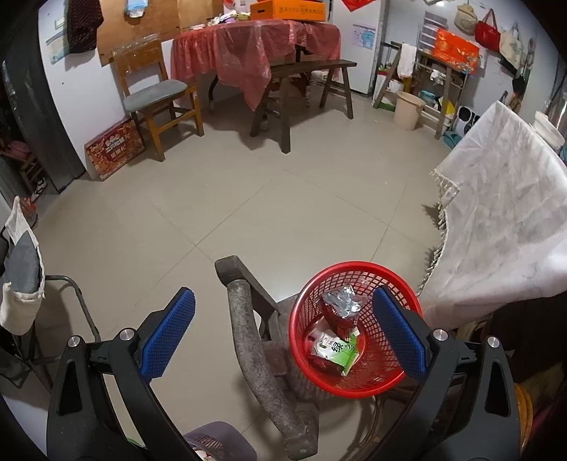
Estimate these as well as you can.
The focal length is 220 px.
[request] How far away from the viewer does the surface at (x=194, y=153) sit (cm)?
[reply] approx. 124.2 cm
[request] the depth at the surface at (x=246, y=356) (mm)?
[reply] approx. 184 mm
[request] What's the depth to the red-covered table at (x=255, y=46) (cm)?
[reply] approx. 77.1 cm
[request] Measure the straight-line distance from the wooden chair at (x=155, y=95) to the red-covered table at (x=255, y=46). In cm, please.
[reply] approx. 62.0 cm
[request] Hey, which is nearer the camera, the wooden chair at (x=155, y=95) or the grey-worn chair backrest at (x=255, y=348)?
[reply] the grey-worn chair backrest
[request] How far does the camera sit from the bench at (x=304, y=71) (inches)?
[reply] approx. 41.2 in
